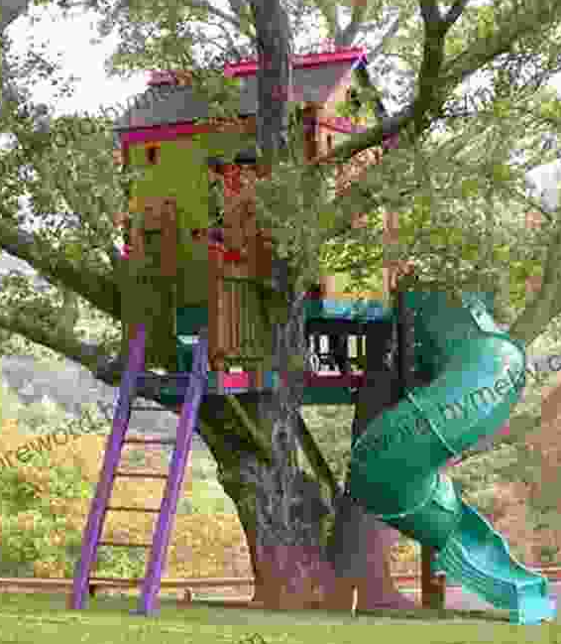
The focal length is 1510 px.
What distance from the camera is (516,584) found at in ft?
49.9

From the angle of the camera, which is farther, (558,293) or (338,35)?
(338,35)

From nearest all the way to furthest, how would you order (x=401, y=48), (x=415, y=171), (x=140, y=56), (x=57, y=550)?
1. (x=415, y=171)
2. (x=140, y=56)
3. (x=401, y=48)
4. (x=57, y=550)

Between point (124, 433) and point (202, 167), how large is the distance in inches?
120

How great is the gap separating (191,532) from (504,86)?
17.6m

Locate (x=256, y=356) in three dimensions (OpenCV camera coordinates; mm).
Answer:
(-237, 339, 14772)

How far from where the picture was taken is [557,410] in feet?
61.2

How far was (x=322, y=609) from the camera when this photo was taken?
1559 centimetres

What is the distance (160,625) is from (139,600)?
63.1 inches

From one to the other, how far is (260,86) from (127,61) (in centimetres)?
264

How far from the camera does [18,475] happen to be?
28942 millimetres

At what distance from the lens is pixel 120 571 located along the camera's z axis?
28.6m

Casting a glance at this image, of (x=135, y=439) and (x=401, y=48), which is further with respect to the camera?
(x=401, y=48)

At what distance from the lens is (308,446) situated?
1695cm

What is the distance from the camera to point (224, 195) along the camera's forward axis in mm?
13846

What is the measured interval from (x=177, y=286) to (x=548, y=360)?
4852mm

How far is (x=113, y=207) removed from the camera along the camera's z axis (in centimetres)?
1440

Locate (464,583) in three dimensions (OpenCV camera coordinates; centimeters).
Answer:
(190, 270, 1558)

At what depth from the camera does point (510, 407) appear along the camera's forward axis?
50.8ft

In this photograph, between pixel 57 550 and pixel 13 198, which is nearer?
pixel 13 198

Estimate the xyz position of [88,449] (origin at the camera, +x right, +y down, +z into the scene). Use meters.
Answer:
(-3.81, 2.52, 30.07)

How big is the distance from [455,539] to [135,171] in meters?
5.03

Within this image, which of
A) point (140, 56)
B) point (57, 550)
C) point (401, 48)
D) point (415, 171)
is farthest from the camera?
point (57, 550)
